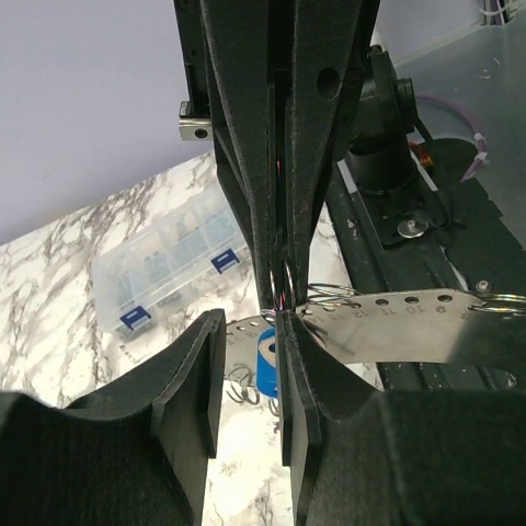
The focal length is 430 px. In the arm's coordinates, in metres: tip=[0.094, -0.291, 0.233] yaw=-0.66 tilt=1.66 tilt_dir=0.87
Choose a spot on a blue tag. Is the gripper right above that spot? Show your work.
Blue tag: pixel (228, 258)
Going straight down, the gripper lands at: (391, 507)
Offset right in the image ≈ -0.118 m
Offset up in the image ≈ 0.254 m
Image right, in the arm's axes = (cos(yaw), sin(yaw)) = (cos(-0.66), sin(-0.66)) = (0.790, -0.613)
Image up, in the arm's axes = (-sin(yaw), cos(yaw)) = (0.613, 0.790)
Move = offset right * image right + offset up * image up = -0.118 * (0.790, -0.613) + 0.254 * (0.613, 0.790) = (0.062, 0.273) m
Target = tip + move = (0.094, -0.291) + (0.062, 0.273) = (0.156, -0.018) m
Distance to move = sqrt(0.062^2 + 0.273^2) = 0.280 m
Lined up (within 0.02 m)? 0.280 >= 0.02, so no
